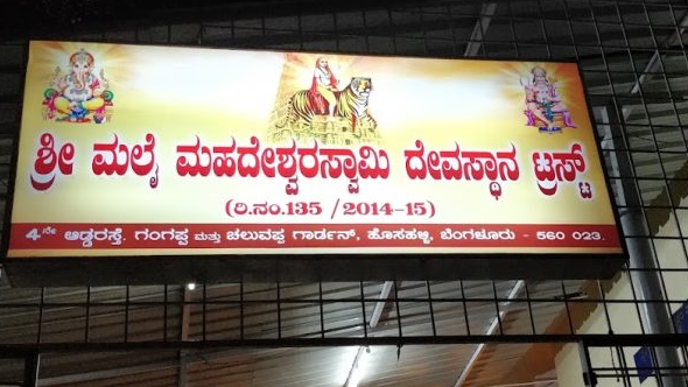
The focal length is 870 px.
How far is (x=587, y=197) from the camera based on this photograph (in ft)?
13.6

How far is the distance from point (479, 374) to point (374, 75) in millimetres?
7352

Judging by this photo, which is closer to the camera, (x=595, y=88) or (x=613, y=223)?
(x=613, y=223)

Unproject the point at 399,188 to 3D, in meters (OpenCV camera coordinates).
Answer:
(0.26, -0.02, 4.04)

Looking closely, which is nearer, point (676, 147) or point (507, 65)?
point (507, 65)

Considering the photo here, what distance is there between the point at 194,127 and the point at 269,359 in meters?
4.92

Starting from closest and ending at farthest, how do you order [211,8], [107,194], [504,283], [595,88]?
[107,194], [211,8], [595,88], [504,283]

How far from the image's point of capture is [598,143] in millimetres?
4370

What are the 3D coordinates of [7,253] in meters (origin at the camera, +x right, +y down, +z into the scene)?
(-1.37, 0.25, 3.63)

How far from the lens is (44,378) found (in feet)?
24.5

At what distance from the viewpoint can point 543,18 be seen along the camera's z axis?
5163mm

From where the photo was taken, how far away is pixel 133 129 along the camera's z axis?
13.3ft

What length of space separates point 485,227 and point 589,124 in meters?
0.93

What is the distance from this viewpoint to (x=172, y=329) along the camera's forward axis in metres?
7.94

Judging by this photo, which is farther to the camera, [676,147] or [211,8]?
[676,147]

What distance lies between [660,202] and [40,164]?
569cm

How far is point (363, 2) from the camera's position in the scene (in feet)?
15.7

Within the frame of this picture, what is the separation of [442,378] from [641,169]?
4560 millimetres

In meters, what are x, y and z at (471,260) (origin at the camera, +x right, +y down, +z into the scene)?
(0.58, 0.30, 3.89)

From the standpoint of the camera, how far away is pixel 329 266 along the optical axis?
3.85 metres

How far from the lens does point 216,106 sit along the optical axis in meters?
4.17

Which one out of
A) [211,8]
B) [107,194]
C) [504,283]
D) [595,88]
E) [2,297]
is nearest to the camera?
[107,194]

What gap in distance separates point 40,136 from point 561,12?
3067 mm
